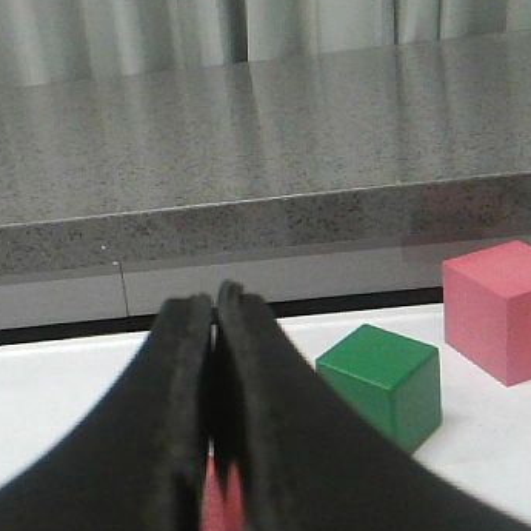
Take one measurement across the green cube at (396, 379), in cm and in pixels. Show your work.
Actual size ≈ 6.7 cm
Opposite edges: (351, 334), (439, 422)
Size in the image = sqrt((439 - 351)^2 + (422 - 334)^2) = 124 px
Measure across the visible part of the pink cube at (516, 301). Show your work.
Actual size ≈ 9.3 cm
Opposite edges: (516, 240), (516, 382)
Size in the image = 382 - 240 = 142 px
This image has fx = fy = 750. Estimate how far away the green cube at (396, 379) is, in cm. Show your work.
Depth = focal length * actual size / size in the image = 750 * 6.7 / 124 = 40.5 cm
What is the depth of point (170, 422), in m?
0.080
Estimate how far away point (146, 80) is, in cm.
109.0
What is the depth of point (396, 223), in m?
0.543
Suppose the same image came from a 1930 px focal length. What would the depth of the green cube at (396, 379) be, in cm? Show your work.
Depth = focal length * actual size / size in the image = 1930 * 6.7 / 124 = 104.3 cm
